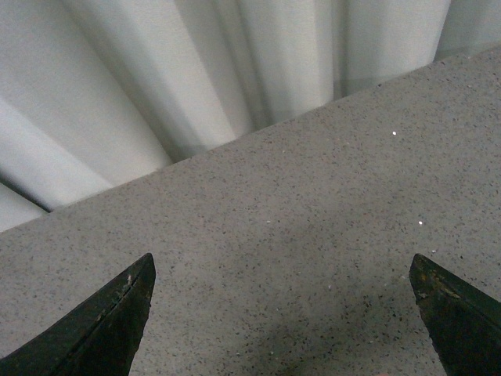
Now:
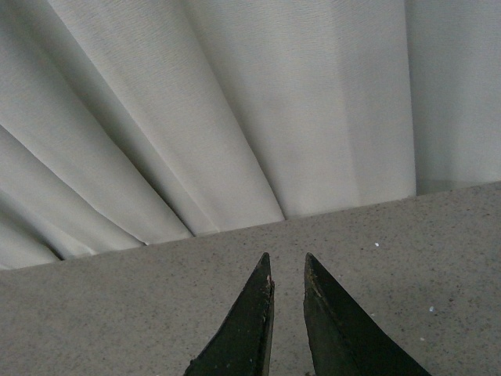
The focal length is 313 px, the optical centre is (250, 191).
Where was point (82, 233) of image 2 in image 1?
out of view
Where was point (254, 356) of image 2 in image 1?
on the gripper
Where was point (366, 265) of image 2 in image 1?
[108, 249]
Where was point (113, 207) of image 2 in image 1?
out of view
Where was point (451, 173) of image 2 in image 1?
[192, 140]
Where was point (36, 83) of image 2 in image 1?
out of view
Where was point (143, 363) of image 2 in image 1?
out of view
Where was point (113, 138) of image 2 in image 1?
out of view
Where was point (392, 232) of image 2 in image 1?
[134, 210]
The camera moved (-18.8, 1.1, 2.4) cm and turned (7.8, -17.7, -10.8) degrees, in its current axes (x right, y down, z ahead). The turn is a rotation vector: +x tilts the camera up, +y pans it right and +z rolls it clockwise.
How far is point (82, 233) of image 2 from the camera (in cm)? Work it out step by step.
Same point in image 1: out of view, so can't triangulate
Estimated depth ≈ 46.9 cm
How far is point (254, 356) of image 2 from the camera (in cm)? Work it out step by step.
Same point in image 1: it moves with the camera, so can't triangulate
Estimated depth ≈ 6.4 cm
